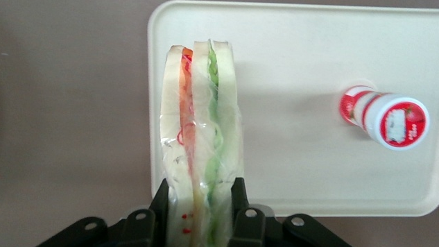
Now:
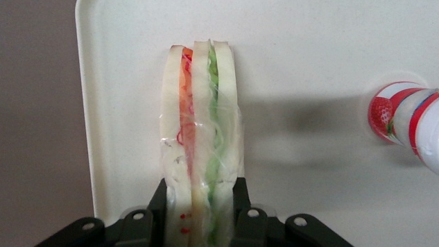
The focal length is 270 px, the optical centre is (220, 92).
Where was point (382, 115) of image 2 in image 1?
[347, 106]
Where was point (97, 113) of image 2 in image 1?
[158, 98]
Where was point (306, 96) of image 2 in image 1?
[301, 92]
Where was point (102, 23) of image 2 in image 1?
[165, 35]
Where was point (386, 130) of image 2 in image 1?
[349, 116]
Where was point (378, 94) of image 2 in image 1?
[346, 93]
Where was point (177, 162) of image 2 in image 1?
moved
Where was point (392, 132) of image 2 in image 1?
[353, 117]
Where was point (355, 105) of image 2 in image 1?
[332, 99]
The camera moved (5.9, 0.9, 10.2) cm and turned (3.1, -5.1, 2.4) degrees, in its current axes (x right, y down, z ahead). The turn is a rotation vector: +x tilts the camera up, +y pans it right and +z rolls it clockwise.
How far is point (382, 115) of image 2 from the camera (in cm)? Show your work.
In image 1: (347, 106)
Lens distortion: small
Without the rotation = (347, 106) rotated by (-3.1, 5.1, -2.4) degrees = (379, 116)
Shift in x = 379 − 382 = -3 px, too small to triangulate
Depth ≈ 19.4 cm
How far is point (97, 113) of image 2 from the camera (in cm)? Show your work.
In image 1: (158, 98)
Lens distortion: small
Without the rotation = (158, 98) rotated by (-3.1, 5.1, -2.4) degrees = (183, 114)
Shift in x = 183 − 97 = 86 px
Pixels from centre = 183 − 220 = -37 px
Depth = (focal length × move right − pixels from centre × move ahead) ÷ shift = (270 × 5.9 − (-37) × 10.2) ÷ 86 = (1593 − (-377.4)) ÷ 86 = 1970.4 ÷ 86 = 22.9 cm
